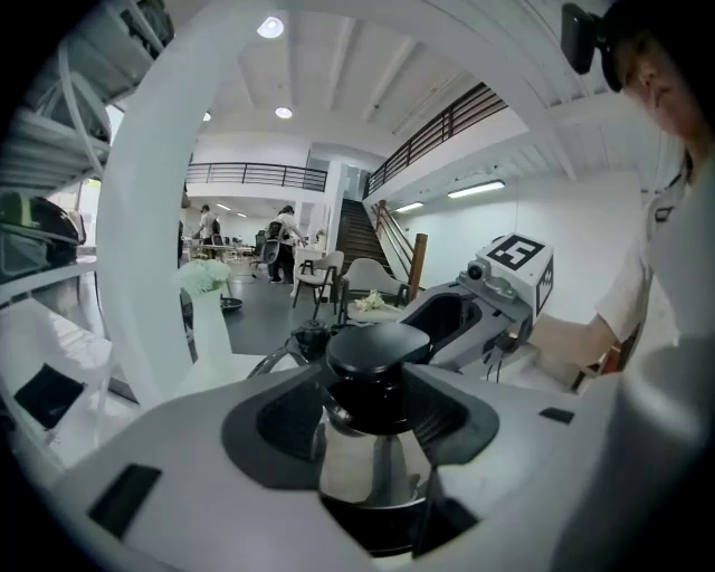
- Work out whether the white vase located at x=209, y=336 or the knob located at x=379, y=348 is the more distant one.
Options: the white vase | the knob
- the white vase
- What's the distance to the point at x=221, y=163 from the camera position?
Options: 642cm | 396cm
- 396cm
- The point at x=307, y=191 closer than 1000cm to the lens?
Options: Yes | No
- Yes
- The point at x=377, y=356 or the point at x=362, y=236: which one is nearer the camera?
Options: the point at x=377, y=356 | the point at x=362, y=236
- the point at x=377, y=356
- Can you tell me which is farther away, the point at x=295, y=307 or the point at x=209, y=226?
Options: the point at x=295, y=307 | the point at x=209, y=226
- the point at x=209, y=226
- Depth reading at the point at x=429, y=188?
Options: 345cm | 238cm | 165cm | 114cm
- 345cm
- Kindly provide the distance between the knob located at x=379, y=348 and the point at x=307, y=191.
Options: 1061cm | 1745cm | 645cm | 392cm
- 645cm
